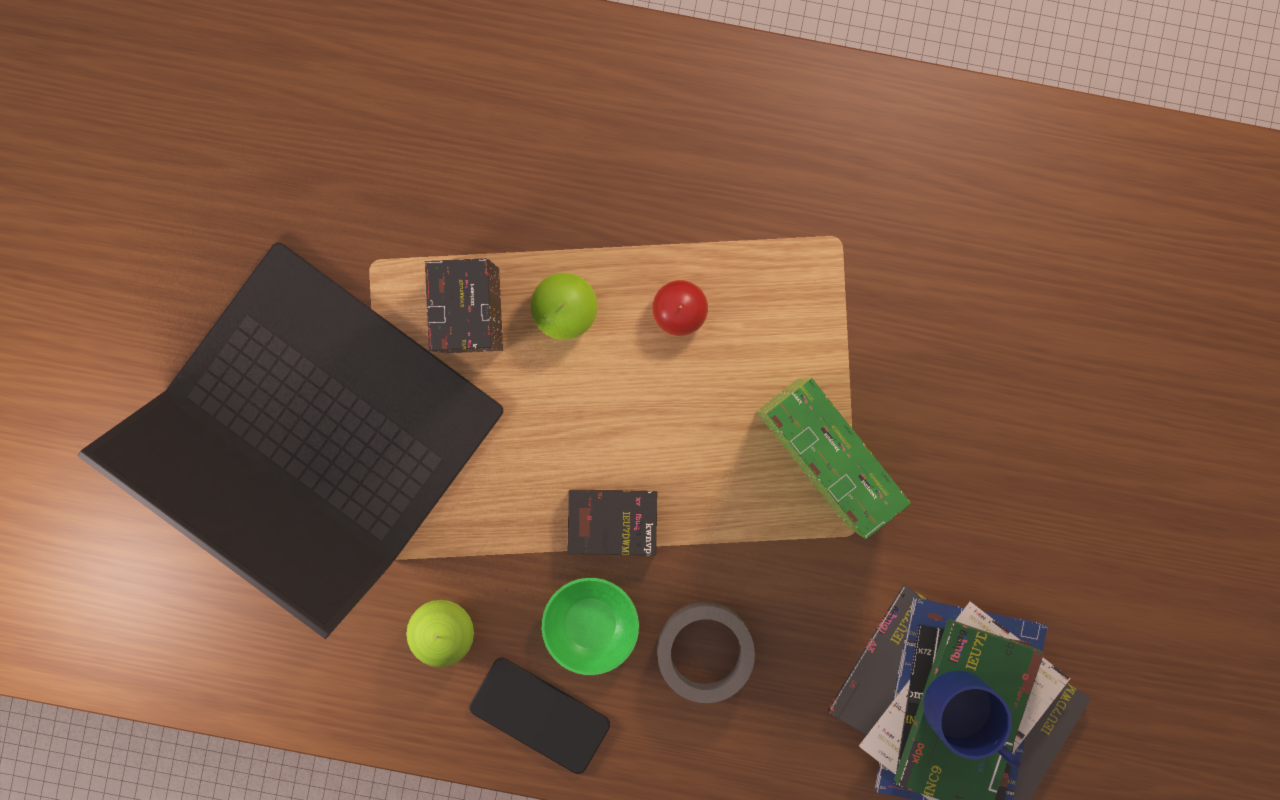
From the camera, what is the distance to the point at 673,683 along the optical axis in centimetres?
220.8

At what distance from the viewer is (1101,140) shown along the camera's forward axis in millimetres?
2252

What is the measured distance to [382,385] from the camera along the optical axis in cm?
224.3

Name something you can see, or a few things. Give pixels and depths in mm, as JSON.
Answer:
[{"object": "box", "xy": [463, 306], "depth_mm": 2082}]

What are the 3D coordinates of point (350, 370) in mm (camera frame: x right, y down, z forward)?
(-315, -32, 2243)

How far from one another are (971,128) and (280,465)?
2.747 feet

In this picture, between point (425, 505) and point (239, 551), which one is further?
point (425, 505)

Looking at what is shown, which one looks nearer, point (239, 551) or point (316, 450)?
point (239, 551)

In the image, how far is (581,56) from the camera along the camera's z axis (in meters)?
2.253

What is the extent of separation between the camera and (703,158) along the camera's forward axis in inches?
88.71

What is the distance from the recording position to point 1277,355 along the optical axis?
2.253 metres

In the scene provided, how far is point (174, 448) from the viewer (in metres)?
2.167

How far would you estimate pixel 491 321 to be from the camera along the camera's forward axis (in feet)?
6.885

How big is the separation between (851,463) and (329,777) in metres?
1.222

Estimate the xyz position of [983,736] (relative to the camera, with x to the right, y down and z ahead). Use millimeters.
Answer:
(353, 346, 2120)

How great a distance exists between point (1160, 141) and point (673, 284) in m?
0.557

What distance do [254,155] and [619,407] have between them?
1.589ft
